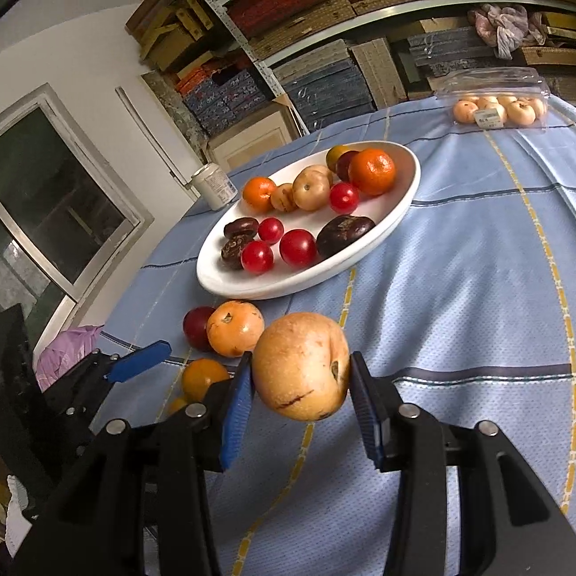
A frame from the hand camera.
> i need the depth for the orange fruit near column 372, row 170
23 centimeters.
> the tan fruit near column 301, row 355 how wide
4 centimeters.
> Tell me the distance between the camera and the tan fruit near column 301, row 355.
10 centimeters.
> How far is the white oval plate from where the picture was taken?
28 centimeters.
